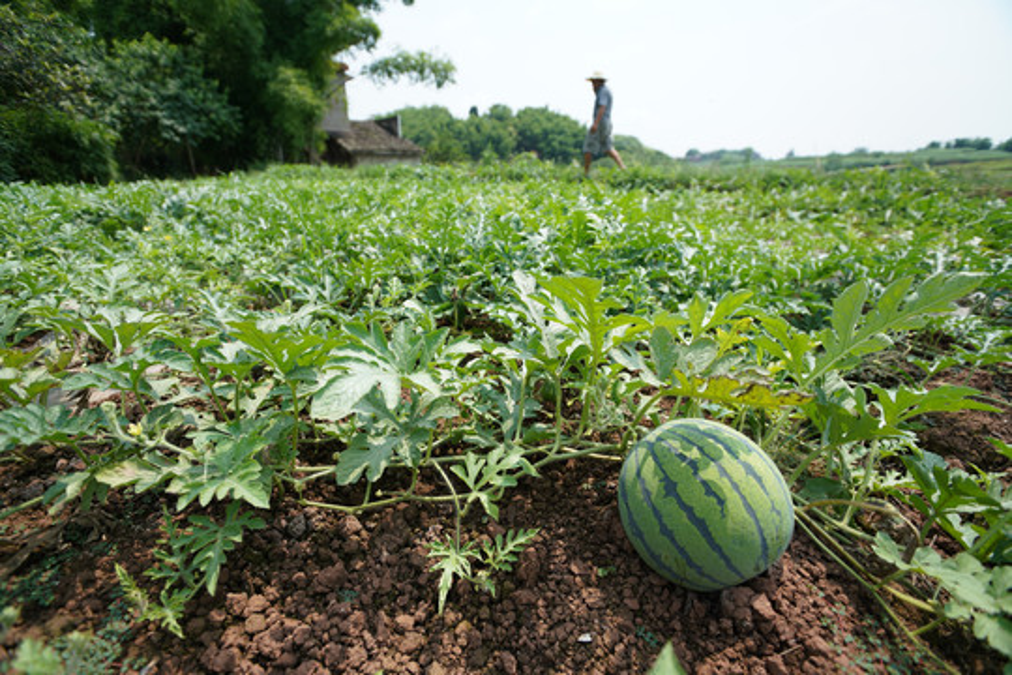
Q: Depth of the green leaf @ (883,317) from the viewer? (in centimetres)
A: 66.8 centimetres
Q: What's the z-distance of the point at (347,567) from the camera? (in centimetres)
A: 66.5 centimetres
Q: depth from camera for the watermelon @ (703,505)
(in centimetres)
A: 63.3 centimetres
